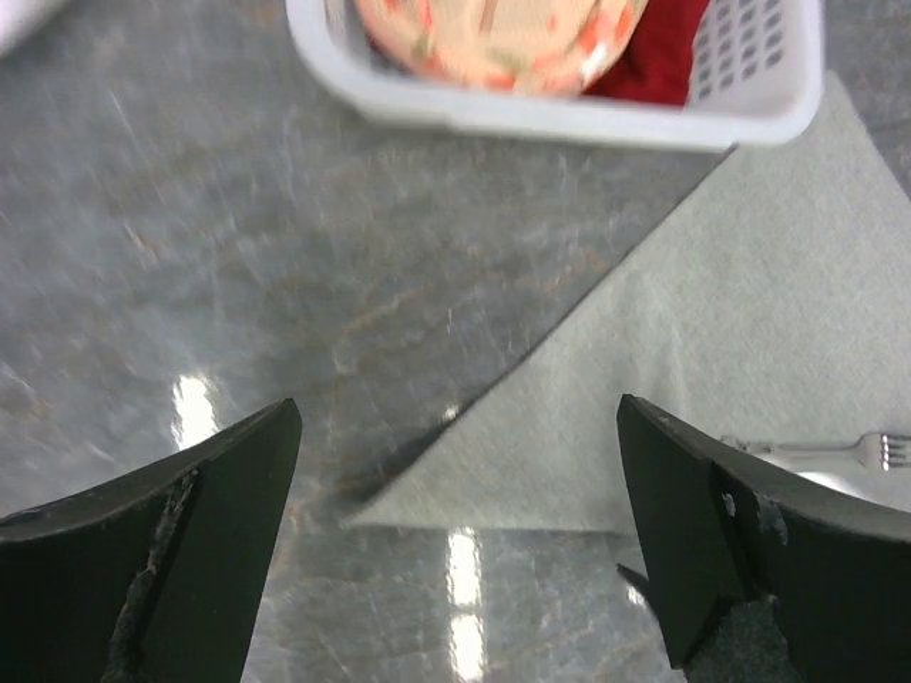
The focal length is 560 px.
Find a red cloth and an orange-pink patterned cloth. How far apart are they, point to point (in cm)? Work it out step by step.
Red cloth: pixel (652, 70), depth ≈ 31.8 cm
Orange-pink patterned cloth: pixel (514, 46), depth ≈ 29.4 cm
Gap across the image ≈ 8.2 cm
Depth gap = 31.8 - 29.4 = 2.4 cm
Straight-line distance = sqrt(gap across the image^2 + depth gap^2) = sqrt(8.2^2 + 2.4^2) = 8.5 cm
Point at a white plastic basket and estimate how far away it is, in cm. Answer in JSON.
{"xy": [757, 71], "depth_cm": 30.4}
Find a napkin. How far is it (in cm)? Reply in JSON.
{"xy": [757, 319], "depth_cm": 39.8}
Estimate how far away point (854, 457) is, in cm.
42.2
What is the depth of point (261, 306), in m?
0.30
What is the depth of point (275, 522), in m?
0.13
